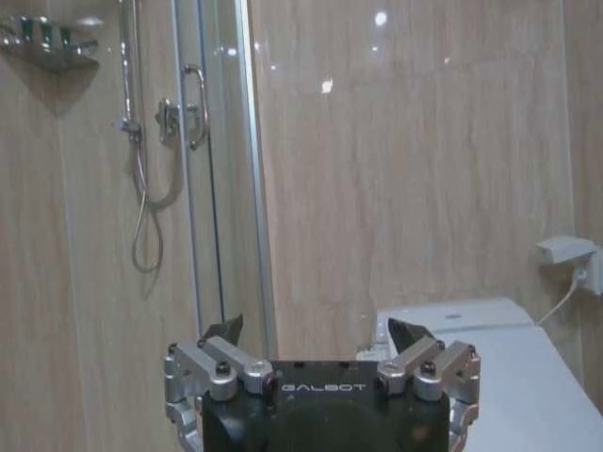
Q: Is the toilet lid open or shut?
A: The toilet lid is shut.
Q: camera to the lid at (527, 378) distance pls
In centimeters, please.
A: 65.1 cm
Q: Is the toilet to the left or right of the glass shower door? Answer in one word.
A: Right
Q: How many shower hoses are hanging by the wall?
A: There is one shower hose.
